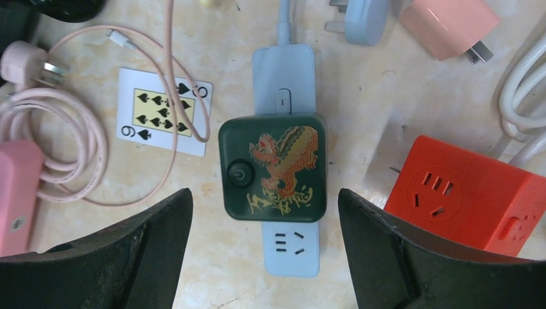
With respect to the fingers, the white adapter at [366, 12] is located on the right.
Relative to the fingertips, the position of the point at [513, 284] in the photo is lower.
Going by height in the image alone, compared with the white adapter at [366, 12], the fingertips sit lower.
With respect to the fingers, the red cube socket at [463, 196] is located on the right.
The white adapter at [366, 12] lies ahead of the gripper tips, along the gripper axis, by 4 in.
